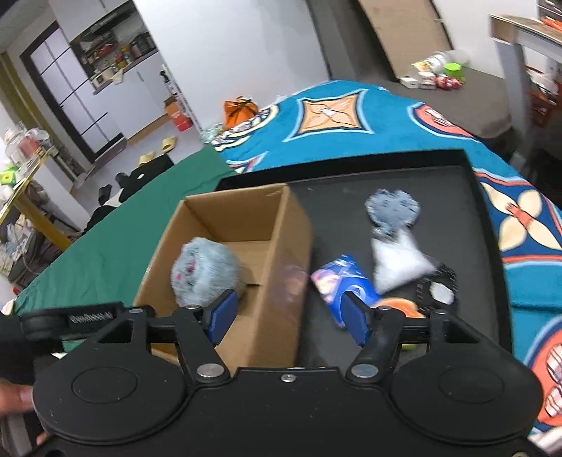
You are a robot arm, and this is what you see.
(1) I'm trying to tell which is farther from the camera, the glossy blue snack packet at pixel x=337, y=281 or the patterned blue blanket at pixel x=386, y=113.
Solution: patterned blue blanket
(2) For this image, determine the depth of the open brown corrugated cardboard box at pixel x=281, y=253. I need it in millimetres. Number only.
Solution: 238
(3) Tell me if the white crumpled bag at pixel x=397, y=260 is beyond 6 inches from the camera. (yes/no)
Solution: Yes
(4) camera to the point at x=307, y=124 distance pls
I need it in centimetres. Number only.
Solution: 52.1
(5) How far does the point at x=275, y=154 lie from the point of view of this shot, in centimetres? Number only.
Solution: 49.5
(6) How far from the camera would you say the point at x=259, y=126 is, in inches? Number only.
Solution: 23.0
